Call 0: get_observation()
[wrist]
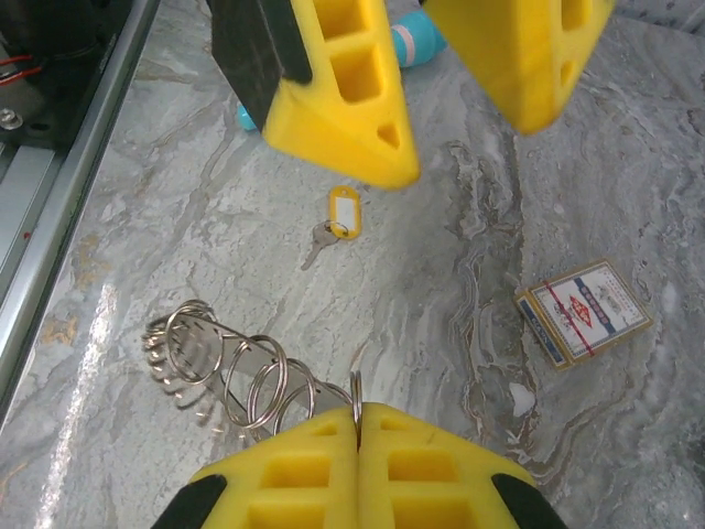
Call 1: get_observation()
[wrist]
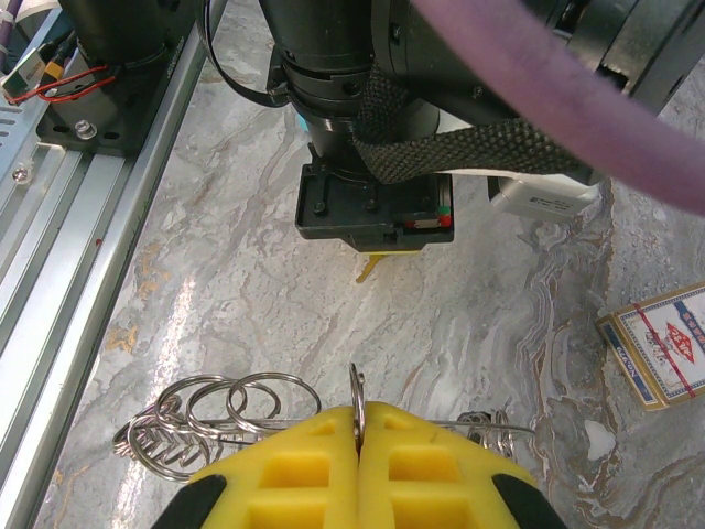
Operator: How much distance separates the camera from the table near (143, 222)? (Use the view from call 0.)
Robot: around 11.0 in
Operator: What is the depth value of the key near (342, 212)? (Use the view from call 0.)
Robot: around 12.5 in
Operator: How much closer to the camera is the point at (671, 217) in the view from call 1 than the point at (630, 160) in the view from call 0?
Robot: 4.5 in
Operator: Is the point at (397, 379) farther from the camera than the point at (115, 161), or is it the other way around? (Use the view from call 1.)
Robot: the point at (115, 161)
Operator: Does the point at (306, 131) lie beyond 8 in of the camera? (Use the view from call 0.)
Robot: no
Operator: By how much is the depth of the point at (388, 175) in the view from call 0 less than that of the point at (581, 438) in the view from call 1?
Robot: 5.7 in
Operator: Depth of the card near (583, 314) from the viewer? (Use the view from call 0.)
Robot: around 11.8 in
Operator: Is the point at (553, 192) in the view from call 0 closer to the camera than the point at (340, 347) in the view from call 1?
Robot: no
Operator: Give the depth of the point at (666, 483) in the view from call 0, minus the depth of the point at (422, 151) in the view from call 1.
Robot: 6.5 in
